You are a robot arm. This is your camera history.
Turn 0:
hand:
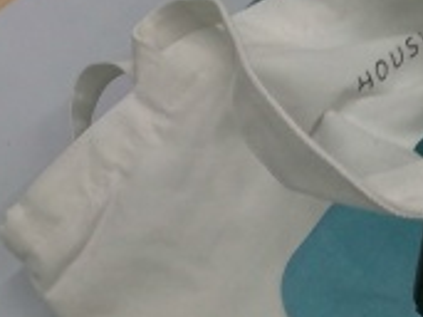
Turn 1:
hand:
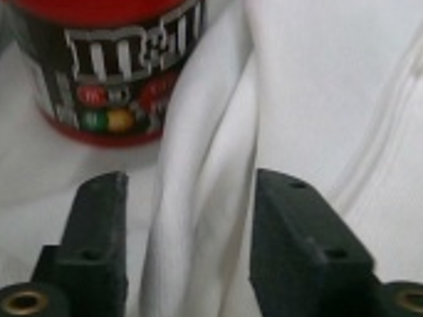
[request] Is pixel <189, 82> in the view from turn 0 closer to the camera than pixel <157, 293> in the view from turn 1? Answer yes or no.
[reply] No
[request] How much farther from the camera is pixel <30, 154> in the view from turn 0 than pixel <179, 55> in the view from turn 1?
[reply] 17.0 centimetres
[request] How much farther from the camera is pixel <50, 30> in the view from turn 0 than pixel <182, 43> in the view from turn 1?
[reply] 24.0 centimetres
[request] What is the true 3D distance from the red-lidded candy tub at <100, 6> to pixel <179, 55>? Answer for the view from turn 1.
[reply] About 3.5 centimetres
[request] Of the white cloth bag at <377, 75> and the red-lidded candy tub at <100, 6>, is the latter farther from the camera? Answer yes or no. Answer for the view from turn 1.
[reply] No
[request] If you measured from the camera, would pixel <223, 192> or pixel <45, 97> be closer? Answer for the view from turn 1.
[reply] Pixel <223, 192>
